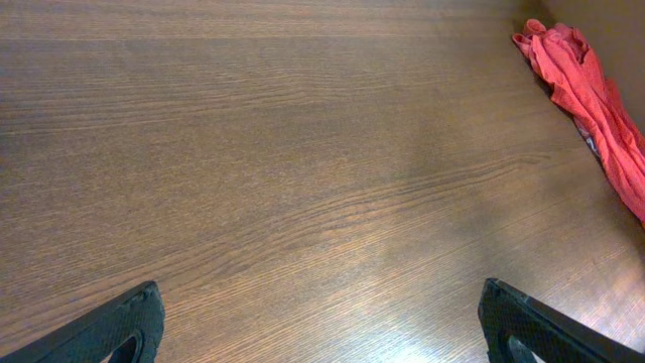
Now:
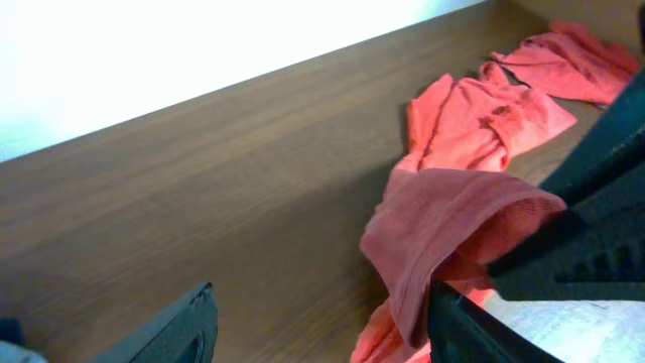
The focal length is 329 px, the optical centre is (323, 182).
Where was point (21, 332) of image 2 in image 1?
out of view
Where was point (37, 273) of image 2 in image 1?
out of view
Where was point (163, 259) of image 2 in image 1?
[128, 116]
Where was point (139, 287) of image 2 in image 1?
[92, 136]
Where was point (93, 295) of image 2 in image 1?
[31, 126]
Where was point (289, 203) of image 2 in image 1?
[282, 107]
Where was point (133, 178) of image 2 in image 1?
[109, 14]
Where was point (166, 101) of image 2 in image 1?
out of view
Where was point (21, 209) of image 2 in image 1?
out of view
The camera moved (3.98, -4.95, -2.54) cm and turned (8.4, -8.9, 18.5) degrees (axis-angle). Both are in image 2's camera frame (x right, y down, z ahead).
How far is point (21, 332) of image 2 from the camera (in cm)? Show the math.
Same point in image 1: out of view, so can't triangulate
Depth by eye ≈ 31.7 cm
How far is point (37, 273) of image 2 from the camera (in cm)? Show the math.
Same point in image 1: out of view, so can't triangulate
Depth by eye ≈ 35.3 cm
